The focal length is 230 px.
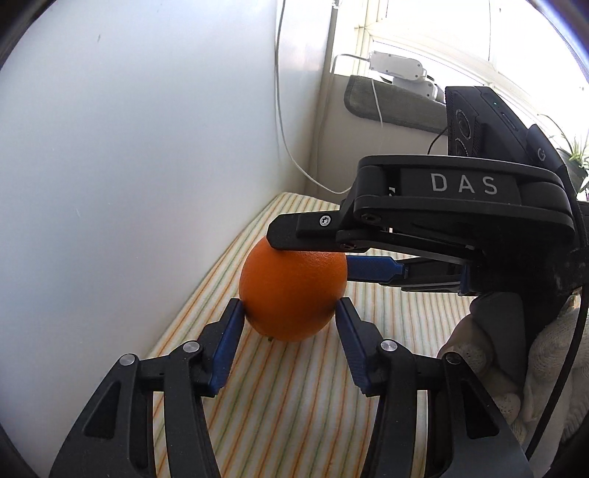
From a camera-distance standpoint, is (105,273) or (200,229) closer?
(105,273)

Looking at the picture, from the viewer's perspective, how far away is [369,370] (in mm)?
67

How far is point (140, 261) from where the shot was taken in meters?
0.111

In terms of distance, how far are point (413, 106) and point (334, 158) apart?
0.644ft

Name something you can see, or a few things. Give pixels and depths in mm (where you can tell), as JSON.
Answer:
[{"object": "striped cloth", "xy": [295, 397], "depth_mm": 114}, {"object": "orange", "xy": [293, 291], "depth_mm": 106}, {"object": "grey mat", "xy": [394, 107], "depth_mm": 329}, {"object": "plant", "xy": [574, 154]}]

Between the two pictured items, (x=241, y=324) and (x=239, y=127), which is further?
(x=239, y=127)

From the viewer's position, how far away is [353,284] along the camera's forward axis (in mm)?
192

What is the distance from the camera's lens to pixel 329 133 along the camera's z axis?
407 millimetres

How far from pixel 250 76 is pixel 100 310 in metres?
0.199

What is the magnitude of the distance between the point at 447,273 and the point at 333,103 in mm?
389

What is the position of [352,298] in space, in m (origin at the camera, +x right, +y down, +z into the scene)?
(0.052, 0.045, 0.180)

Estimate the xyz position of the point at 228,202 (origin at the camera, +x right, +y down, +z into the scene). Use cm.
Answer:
(-5.4, -3.8, 19.3)

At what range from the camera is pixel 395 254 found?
0.750ft

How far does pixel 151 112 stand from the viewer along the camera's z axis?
8.4 cm

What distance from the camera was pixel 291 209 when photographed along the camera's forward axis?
10.81 inches

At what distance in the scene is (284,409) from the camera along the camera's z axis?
0.352 ft

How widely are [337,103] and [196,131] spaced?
0.348 metres

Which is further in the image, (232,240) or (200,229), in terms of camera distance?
(232,240)
